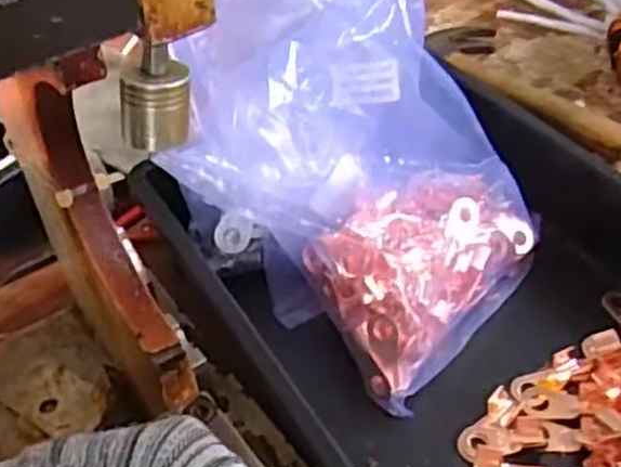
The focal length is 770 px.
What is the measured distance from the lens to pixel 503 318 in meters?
0.531

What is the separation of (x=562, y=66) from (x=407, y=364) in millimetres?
362

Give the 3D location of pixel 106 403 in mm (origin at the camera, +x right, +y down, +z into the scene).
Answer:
(-108, 90, 410)

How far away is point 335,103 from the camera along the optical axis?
0.460 m

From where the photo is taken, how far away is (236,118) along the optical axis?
44.7 centimetres

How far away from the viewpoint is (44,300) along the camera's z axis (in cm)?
51.9

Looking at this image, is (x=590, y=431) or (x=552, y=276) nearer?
(x=590, y=431)

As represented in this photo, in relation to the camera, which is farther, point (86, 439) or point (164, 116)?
point (164, 116)

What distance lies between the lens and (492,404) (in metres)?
0.411

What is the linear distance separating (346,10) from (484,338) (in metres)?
0.246

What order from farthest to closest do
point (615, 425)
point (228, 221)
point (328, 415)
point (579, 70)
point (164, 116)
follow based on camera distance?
point (579, 70), point (228, 221), point (328, 415), point (615, 425), point (164, 116)

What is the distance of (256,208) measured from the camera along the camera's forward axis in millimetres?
451

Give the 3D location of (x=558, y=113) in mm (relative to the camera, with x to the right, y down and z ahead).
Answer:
(183, -89, 572)

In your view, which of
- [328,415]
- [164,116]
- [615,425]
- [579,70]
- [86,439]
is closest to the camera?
[86,439]

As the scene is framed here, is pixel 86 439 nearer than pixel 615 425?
Yes

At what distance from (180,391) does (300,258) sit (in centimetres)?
12.8

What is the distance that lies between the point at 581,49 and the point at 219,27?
1.201ft

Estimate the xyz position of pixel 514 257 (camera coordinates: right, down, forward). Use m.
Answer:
(0.123, 0.014, 0.469)

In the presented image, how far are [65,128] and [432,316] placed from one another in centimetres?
21.4

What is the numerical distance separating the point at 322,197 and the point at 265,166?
43 mm

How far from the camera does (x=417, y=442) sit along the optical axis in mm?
409

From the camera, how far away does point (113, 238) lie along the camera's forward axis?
0.348m

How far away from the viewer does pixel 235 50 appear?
1.505 ft
